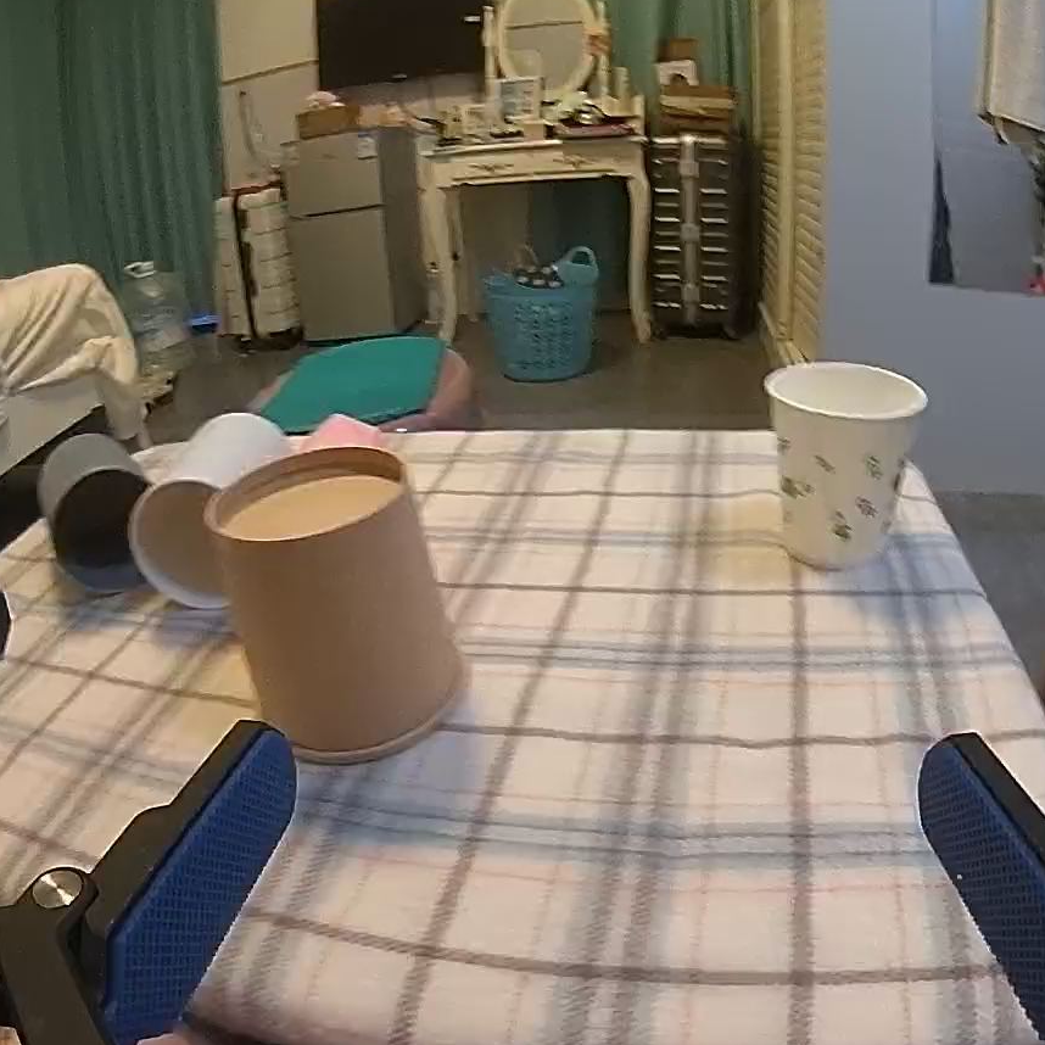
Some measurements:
> Measure the width of the white cup seen at (844, 424) from the image.
5.7 cm
> what depth is the brown paper cup seen at (317, 538) at
21.5 cm
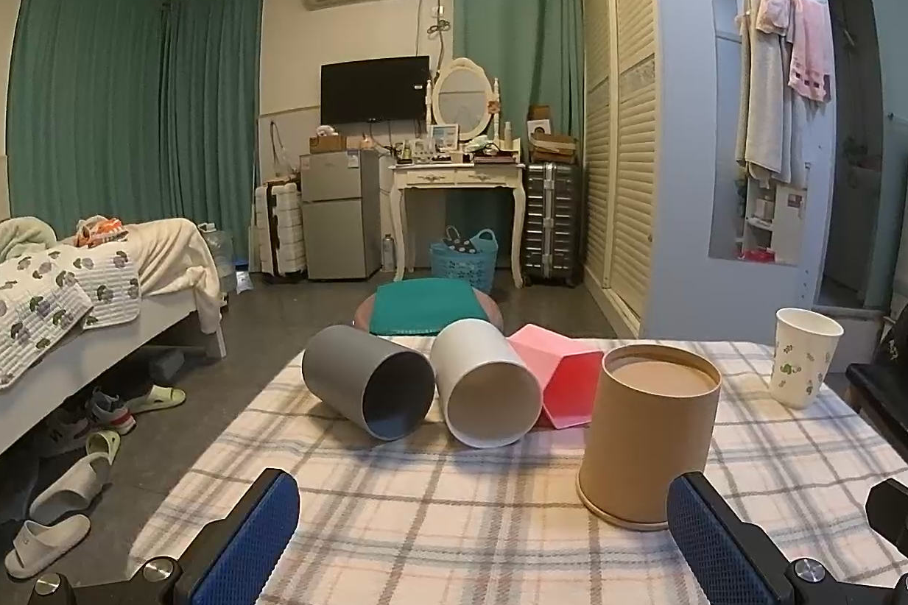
> Measure the width of the grey cup seen at (340, 358) from the image.
6.3 cm
> what depth is the brown paper cup seen at (655, 394) at
21.9 cm
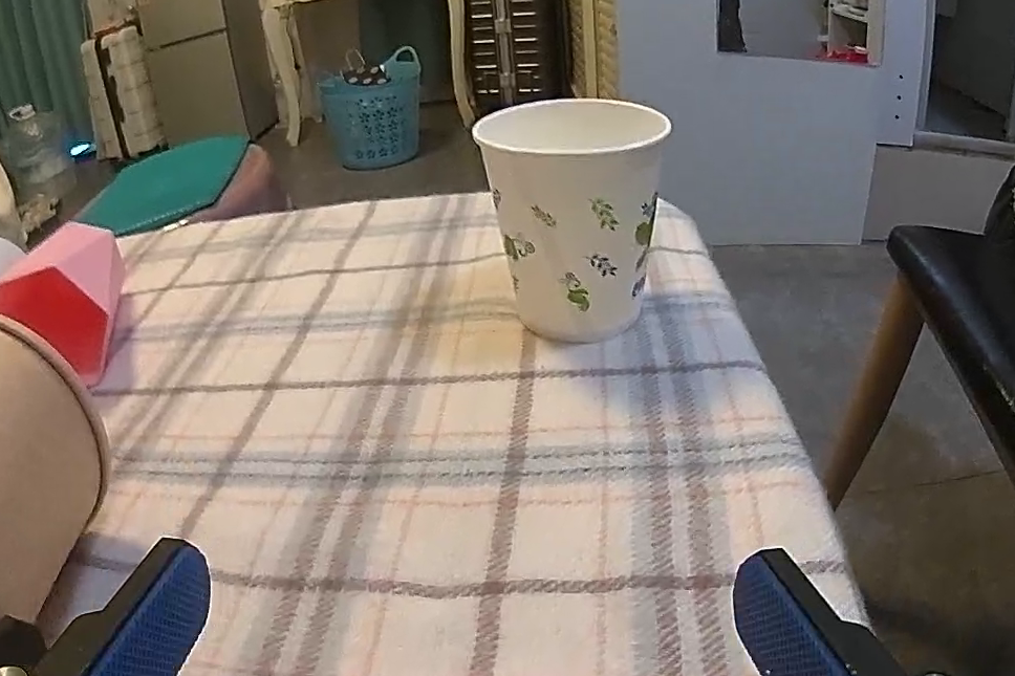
> what depth is the white cup seen at (570, 167) at
20.2 cm
